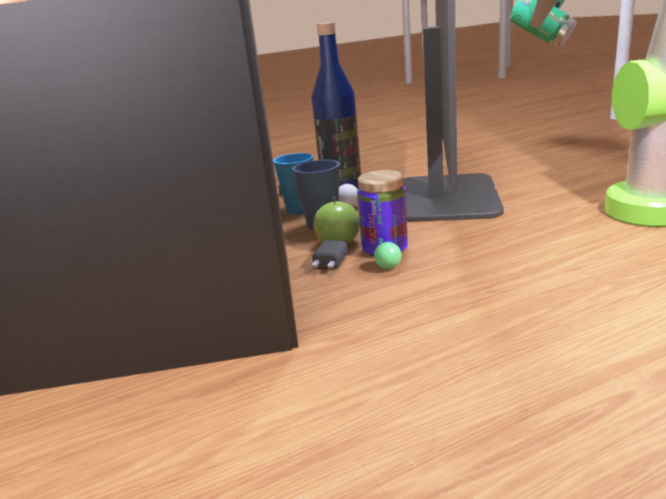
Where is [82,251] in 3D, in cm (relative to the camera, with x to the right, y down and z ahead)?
(-23.1, 0.2, 51.3)

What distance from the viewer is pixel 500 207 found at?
0.876 m

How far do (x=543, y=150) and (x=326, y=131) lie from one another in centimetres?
51.2

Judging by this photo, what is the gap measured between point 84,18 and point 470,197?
0.658 m

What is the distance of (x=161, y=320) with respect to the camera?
1.805 feet

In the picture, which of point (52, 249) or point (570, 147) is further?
point (570, 147)

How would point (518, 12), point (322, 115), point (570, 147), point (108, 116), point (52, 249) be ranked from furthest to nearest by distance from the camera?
point (570, 147) > point (518, 12) > point (322, 115) > point (52, 249) > point (108, 116)

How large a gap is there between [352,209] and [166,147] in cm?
36.4

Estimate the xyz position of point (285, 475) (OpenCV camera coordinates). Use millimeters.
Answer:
(-37, 173, 426)

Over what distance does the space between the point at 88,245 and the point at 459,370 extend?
0.362 meters

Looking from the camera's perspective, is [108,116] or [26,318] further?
[26,318]

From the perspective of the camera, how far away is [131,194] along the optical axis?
0.499 m

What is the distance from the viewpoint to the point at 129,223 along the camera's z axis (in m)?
0.509

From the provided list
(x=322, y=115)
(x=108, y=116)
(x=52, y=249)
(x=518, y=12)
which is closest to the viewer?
(x=108, y=116)

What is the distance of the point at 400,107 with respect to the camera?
72.73 inches

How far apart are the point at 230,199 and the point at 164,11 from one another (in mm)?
164

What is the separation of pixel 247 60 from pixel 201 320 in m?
0.253

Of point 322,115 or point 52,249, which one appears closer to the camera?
point 52,249

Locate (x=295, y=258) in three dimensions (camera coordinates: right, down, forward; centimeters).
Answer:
(-5.3, 1.3, 80.0)

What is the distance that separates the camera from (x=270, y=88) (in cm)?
269.1

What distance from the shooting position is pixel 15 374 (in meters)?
0.553

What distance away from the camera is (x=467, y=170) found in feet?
3.641

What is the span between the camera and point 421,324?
23.73 inches
